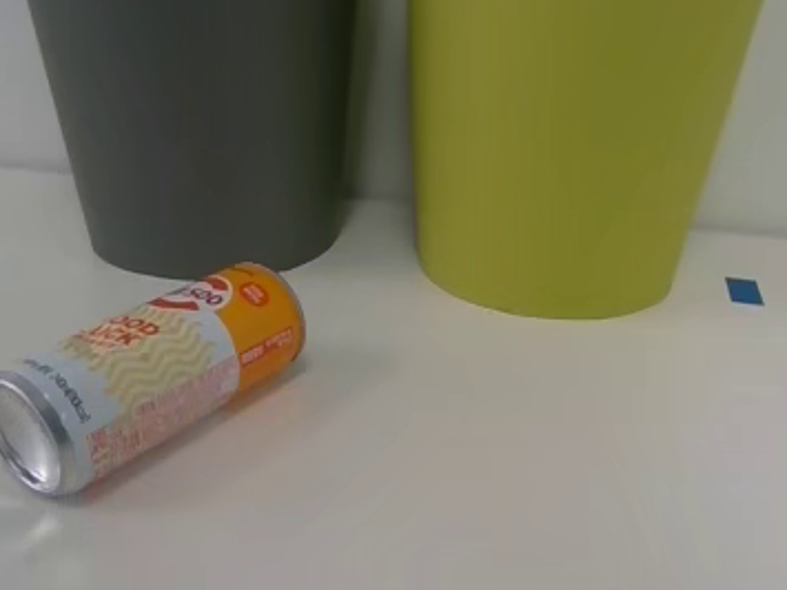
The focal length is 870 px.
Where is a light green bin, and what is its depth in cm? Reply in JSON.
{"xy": [577, 41], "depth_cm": 40.2}
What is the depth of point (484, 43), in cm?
41.8
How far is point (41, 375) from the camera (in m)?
0.308
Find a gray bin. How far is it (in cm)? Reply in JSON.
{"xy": [191, 16], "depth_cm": 42.7}
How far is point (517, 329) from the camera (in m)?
0.474
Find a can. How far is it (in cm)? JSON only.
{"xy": [78, 411], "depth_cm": 30.8}
